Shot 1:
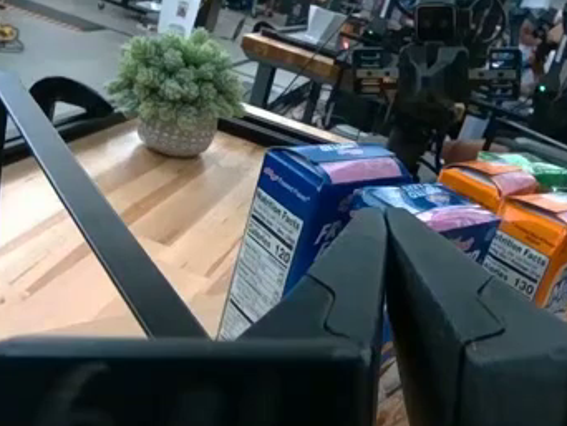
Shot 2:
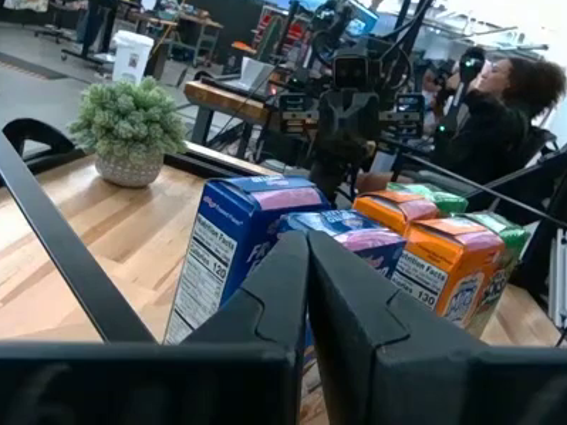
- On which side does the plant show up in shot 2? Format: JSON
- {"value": "left"}
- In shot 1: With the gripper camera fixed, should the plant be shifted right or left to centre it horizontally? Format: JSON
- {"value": "right"}
